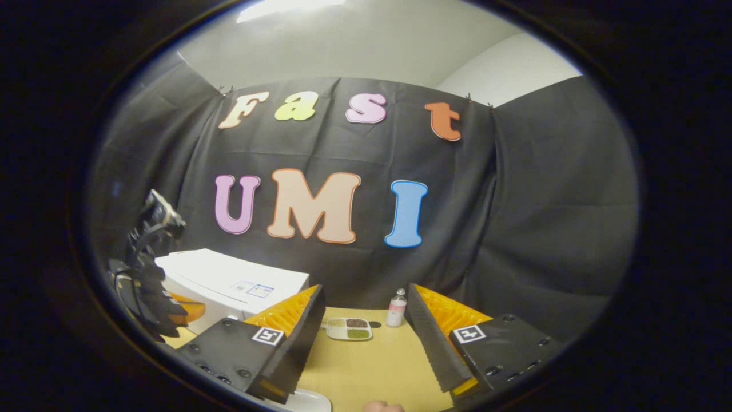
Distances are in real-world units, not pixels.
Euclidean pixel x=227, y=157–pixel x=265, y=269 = 67 cm.
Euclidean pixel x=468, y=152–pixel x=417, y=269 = 68 cm.
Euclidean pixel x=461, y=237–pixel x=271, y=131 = 108 cm.
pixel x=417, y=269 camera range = 73 cm.
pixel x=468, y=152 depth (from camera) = 77 cm.
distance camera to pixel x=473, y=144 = 76 cm.
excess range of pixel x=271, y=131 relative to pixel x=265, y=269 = 26 cm.
